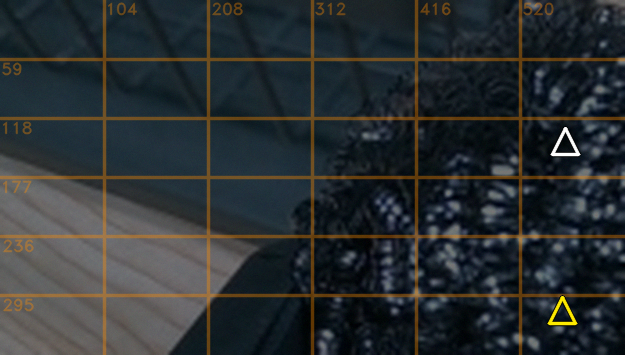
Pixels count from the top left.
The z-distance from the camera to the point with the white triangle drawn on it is 3 inches.
